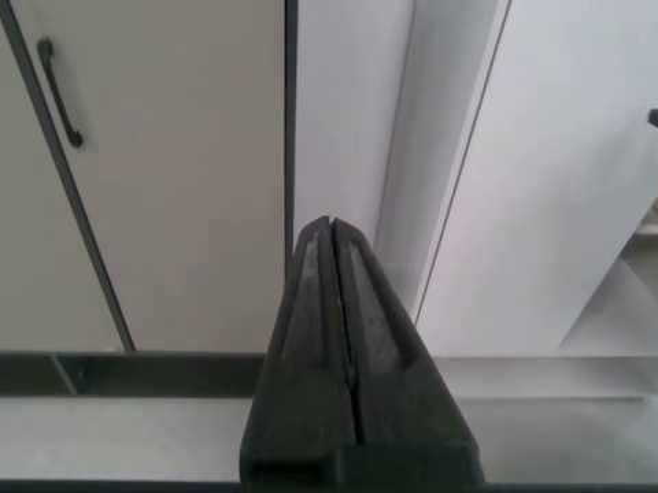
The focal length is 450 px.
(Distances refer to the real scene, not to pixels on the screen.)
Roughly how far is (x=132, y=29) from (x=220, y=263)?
10.74 inches

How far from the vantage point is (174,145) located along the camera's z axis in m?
0.44

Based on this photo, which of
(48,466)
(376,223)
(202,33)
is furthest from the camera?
(376,223)

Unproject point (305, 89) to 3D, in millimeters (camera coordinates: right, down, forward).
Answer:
(-38, -240, 689)

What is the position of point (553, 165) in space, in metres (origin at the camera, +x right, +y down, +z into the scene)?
(0.243, -0.089, 0.508)

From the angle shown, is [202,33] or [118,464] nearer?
[202,33]

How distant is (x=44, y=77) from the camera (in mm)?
391

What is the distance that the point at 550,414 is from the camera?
68.6 centimetres

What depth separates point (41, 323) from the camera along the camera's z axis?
58.9 cm

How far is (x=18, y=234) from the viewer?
19.57 inches

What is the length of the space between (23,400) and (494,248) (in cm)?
74.0

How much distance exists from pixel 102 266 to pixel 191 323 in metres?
0.14

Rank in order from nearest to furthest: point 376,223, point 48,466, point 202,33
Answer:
point 202,33
point 48,466
point 376,223

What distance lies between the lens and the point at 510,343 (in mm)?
714

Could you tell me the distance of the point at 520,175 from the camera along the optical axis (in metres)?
0.52

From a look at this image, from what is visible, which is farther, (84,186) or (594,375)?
(594,375)

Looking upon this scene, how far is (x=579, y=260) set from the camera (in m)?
0.61

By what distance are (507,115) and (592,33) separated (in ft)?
0.31

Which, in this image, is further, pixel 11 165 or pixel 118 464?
pixel 118 464

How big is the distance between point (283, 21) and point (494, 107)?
22.4 cm

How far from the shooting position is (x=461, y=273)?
1.994ft

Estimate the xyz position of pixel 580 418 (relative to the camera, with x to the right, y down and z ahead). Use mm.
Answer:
(370, 255, 683)

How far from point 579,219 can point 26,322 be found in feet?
2.41
